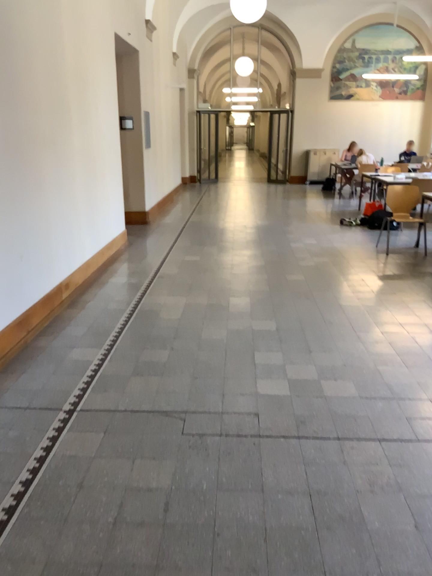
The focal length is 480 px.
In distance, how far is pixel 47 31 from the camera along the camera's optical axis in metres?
3.90

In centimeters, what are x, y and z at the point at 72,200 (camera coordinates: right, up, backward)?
(-134, 76, -452)

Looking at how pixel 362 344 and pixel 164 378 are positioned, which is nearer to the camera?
pixel 164 378

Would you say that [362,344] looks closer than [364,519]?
No

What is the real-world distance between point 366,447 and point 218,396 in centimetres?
88

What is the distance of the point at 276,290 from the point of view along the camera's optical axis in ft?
15.6

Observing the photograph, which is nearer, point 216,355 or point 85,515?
point 85,515

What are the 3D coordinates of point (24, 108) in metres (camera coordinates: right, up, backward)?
(-1.37, 1.25, -3.48)

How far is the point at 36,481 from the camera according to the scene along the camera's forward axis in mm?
2146

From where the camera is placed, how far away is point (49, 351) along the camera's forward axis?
11.3ft

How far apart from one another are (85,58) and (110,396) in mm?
3741

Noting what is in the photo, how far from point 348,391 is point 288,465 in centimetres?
82

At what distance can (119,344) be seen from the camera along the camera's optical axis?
140 inches

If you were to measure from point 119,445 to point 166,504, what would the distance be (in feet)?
1.57

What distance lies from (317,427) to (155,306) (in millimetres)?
2142

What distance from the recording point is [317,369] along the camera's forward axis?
3.19 metres

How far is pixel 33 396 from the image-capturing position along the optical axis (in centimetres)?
284

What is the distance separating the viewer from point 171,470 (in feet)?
7.30

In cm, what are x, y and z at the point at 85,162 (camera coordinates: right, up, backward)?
(-133, 123, -497)

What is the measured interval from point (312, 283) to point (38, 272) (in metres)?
2.65

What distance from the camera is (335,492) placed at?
2090 mm

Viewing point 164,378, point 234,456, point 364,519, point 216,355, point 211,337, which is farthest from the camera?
point 211,337

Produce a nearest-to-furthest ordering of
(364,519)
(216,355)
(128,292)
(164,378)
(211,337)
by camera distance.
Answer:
(364,519) → (164,378) → (216,355) → (211,337) → (128,292)
